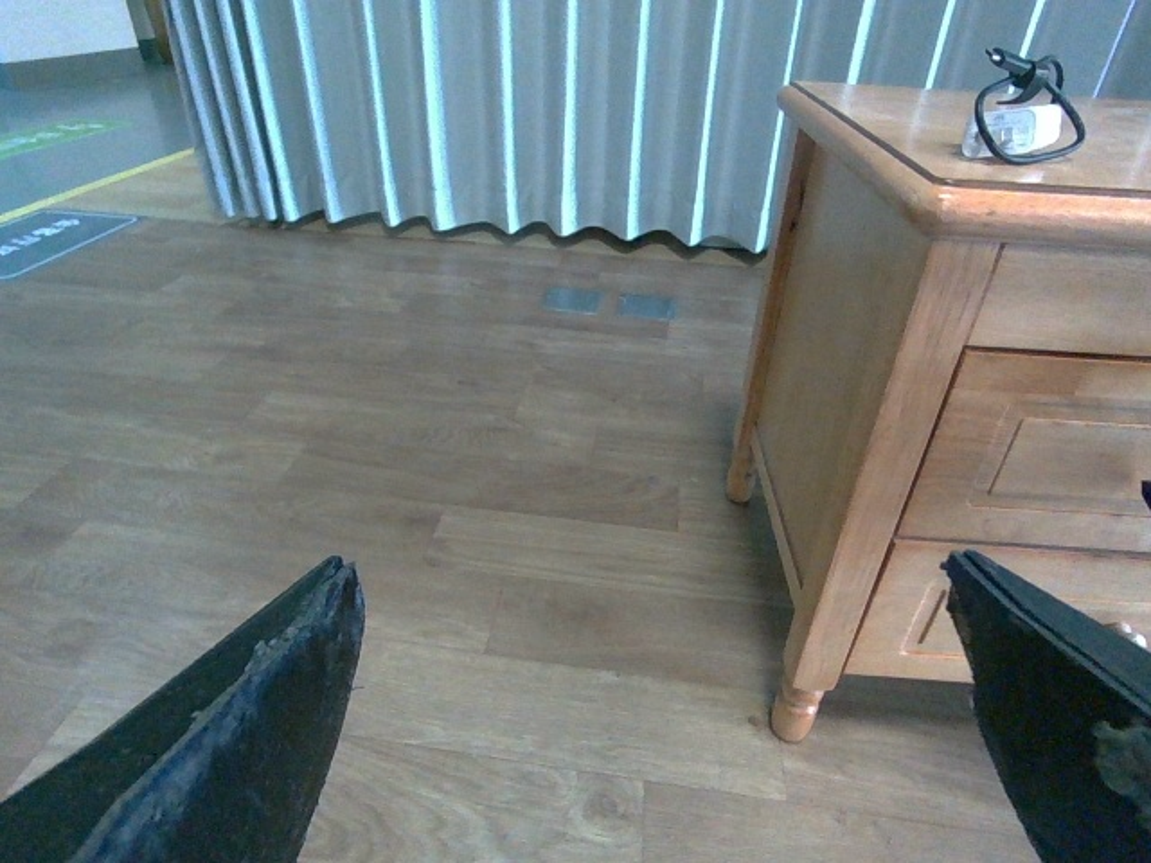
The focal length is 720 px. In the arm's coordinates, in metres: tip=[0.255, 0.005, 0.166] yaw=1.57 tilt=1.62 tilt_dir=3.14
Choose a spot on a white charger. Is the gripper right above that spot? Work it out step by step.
White charger: pixel (1020, 132)
Spot straight below the gripper: below the image
Error right in the image ~ 0.247 m
Error up in the image ~ 0.358 m
Image right, in the arm's axes = (cos(yaw), sin(yaw)) = (cos(1.57), sin(1.57)) = (0.001, 1.000)
Image up, in the arm's axes = (-sin(yaw), cos(yaw)) = (-1.000, 0.001)
Move = error right * image right + error up * image up = 0.247 * (0.001, 1.000) + 0.358 * (-1.000, 0.001) = (-0.358, 0.247) m
Goal = tip + move = (0.255, 0.005) + (-0.358, 0.247) = (-0.103, 0.252) m
Length of the move = sqrt((-0.358)**2 + 0.247**2) = 0.435 m
Lined up (within 0.02 m)? 0.435 >= 0.02, so no
